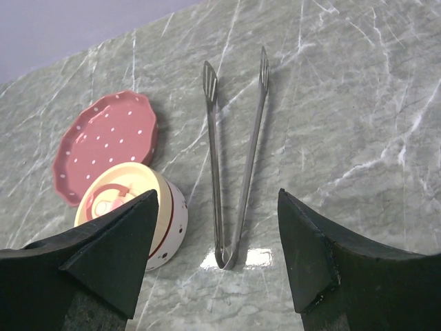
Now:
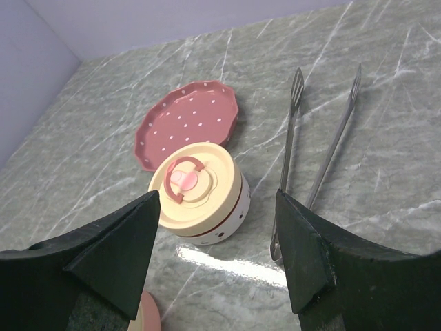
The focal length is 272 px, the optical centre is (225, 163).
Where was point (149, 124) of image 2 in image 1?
[67, 152]
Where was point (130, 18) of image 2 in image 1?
[16, 36]
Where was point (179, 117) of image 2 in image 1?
[98, 138]
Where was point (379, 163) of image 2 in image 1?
[301, 142]
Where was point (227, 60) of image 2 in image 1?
[136, 65]
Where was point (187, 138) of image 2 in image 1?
[110, 159]
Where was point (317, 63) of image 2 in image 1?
[225, 52]
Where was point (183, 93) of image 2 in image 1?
[96, 110]
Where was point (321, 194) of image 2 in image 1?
[254, 185]
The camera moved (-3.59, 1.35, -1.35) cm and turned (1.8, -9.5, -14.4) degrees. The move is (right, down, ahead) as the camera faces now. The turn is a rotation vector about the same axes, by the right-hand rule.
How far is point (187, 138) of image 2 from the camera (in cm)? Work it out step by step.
In image 1: (110, 159)
Lens distortion: small
Without the rotation = (110, 159) rotated by (-1.8, 9.5, 14.4) degrees = (163, 146)
Shift in x = 163 - 187 = -24 px
Pixels from centre = 163 - 225 = -62 px
Depth = (focal length * move right - pixels from centre * move ahead) / shift = (272 * (-3.59) - (-62) * (-1.35)) / (-24) = (-976.48 - 83.7) / (-24) = -1060.18 / (-24) = 44.2 cm
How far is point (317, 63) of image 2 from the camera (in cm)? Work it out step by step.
In image 1: (225, 52)
Lens distortion: small
Without the rotation = (225, 52) rotated by (-1.8, 9.5, 14.4) degrees = (297, 69)
Shift in x = 297 - 317 = -20 px
Pixels from centre = 297 - 225 = 72 px
Depth = (focal length * move right - pixels from centre * move ahead) / shift = (272 * (-3.59) - 72 * (-1.35)) / (-20) = (-976.48 - (-97.2)) / (-20) = -879.28 / (-20) = 44.0 cm
